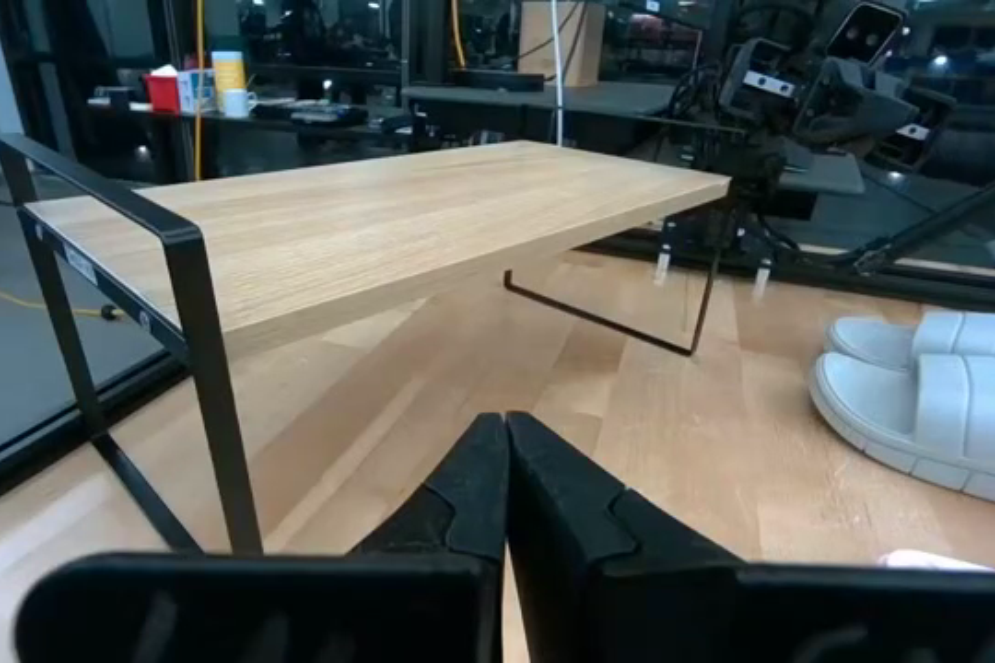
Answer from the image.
L/R offset from the gripper to the wide strap at pixel (975, 395): right by 30.1 centimetres
the wide strap at pixel (975, 395) forward distance from tips along the gripper's pointing direction: 22.0 centimetres
